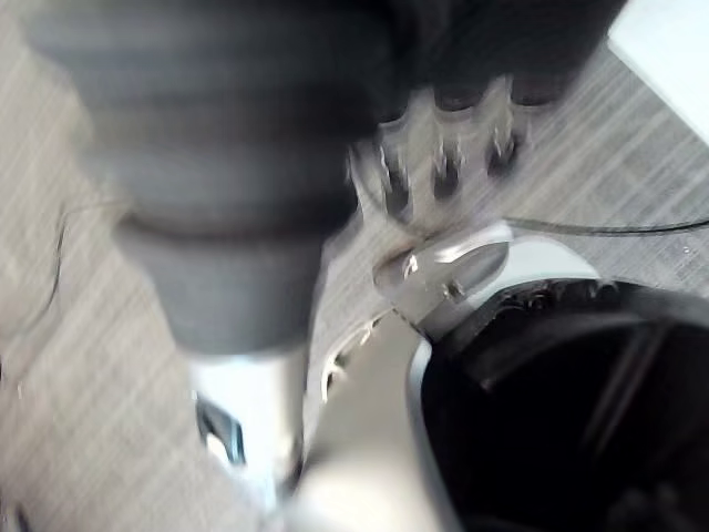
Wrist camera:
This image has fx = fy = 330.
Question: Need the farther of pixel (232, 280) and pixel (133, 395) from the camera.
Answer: pixel (133, 395)

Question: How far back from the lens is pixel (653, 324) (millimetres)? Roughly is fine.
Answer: 168 millimeters

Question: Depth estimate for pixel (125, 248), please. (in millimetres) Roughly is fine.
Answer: 58 millimeters

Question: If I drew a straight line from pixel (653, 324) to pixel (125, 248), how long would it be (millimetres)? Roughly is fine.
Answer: 224 millimeters

